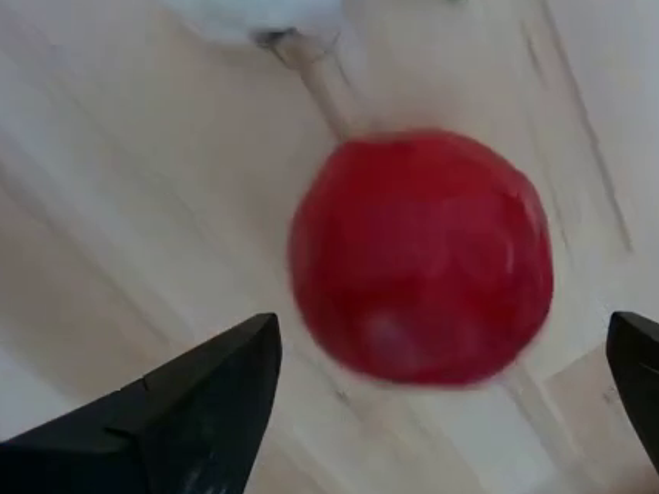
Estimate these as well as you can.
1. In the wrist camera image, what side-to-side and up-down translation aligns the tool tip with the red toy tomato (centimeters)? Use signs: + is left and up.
(0.6, 1.5)
